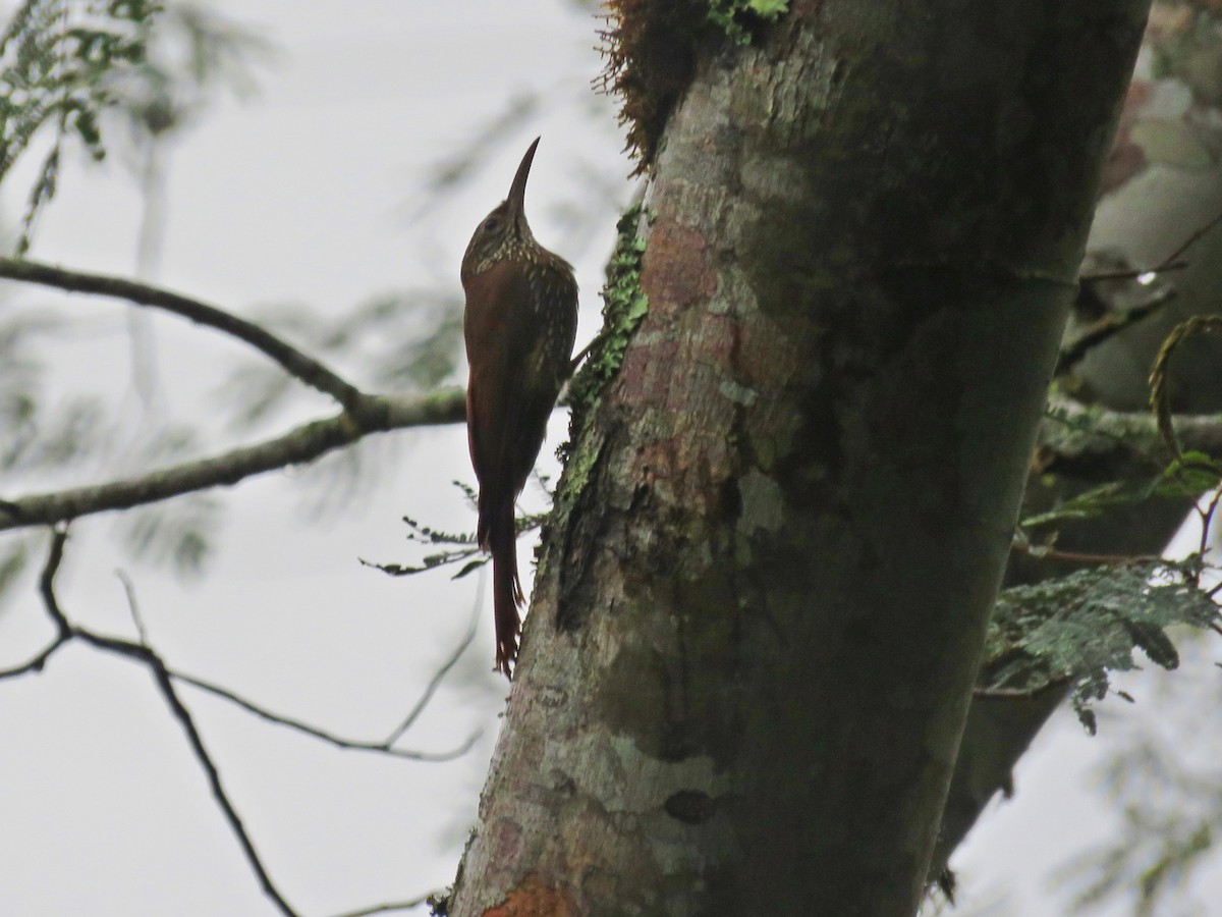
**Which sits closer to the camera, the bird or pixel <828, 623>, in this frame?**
Pixel <828, 623>.

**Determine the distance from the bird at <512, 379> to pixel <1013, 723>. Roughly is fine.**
27 centimeters.

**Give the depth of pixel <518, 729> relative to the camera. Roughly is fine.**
60 centimeters.

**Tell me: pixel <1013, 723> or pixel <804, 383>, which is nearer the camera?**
Pixel <804, 383>.

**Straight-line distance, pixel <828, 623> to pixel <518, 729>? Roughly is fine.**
10 centimeters.

